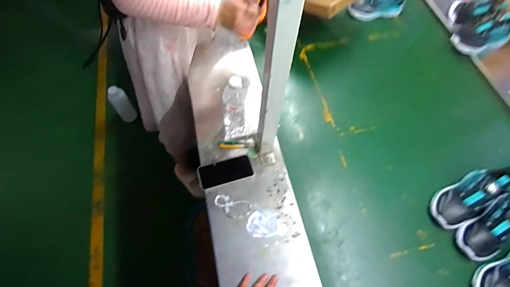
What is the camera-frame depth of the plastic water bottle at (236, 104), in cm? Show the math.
Edges: (236, 75), (230, 140)
True size parallel to the image plane ≈ 18.1 cm
Apparent size = √((236 - 230)² + (140 - 75)²) = 65 px
Focal length ≈ 280 px
Distance = focal length · true size / apparent size = 280 · 18.1 / 65 = 78.0 cm
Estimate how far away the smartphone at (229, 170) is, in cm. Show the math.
Edges: (199, 179), (251, 164)
True size parallel to the image plane ≈ 15.3 cm
Apparent size = √((251 - 199)² + (179 - 164)²) = 54 px
Distance = focal length · true size / apparent size = 280 · 15.3 / 54 = 79.3 cm
